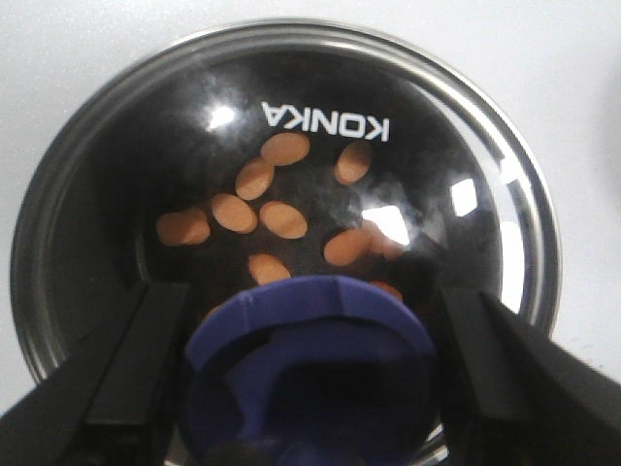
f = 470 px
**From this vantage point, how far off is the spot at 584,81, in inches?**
It's 10.6 inches away.

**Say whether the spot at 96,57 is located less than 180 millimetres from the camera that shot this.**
No.

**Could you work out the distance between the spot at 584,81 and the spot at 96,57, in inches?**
About 10.5 inches.

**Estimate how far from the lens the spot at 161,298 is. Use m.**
0.102 metres from the camera.

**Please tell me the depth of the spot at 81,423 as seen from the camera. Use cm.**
7.0 centimetres, roughly.

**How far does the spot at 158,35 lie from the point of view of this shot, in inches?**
It's roughly 10.0 inches from the lens.

